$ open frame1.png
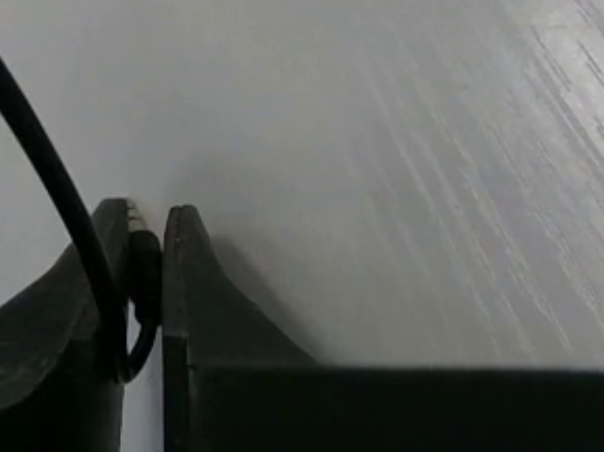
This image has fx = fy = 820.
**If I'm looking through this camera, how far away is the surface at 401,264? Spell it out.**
thirteen centimetres

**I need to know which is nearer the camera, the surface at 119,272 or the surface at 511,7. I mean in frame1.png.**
the surface at 119,272

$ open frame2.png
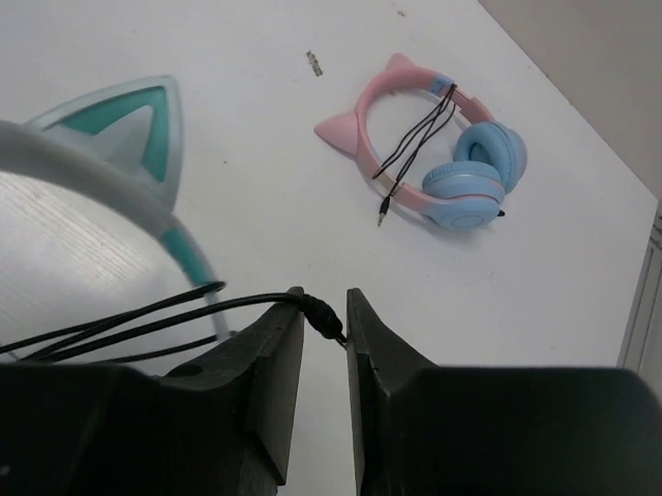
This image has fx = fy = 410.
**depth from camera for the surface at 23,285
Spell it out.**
twenty-nine centimetres

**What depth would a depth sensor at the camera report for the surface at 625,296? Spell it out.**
fifty-nine centimetres

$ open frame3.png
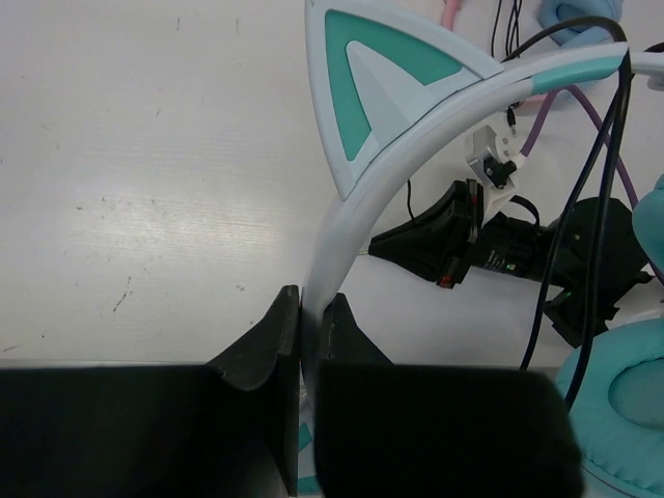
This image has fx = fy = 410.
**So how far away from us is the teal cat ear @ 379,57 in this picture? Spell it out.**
ten centimetres

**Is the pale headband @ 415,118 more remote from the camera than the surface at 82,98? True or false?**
false

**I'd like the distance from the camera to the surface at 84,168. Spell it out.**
forty-three centimetres

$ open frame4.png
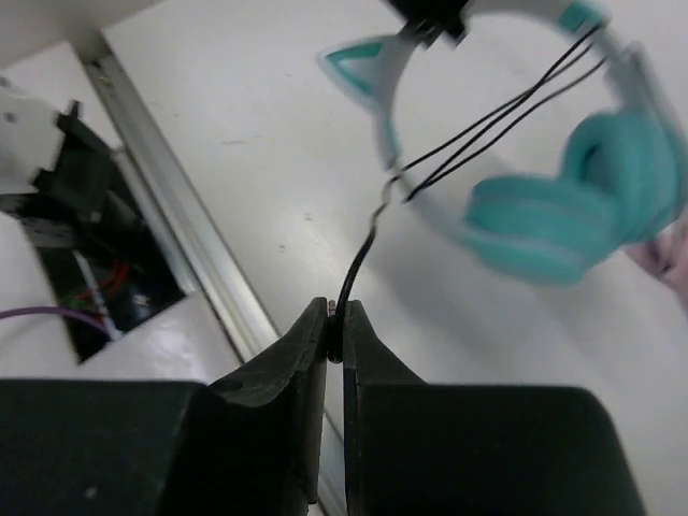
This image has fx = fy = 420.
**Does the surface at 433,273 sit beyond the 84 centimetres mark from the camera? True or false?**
false

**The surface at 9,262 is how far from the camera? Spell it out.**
forty-two centimetres

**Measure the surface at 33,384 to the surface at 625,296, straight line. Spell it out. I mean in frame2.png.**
seventy-one centimetres

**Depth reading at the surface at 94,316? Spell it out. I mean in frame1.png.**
nine centimetres

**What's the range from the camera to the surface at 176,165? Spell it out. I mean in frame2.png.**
fifteen centimetres

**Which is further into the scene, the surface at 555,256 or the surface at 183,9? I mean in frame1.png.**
the surface at 183,9

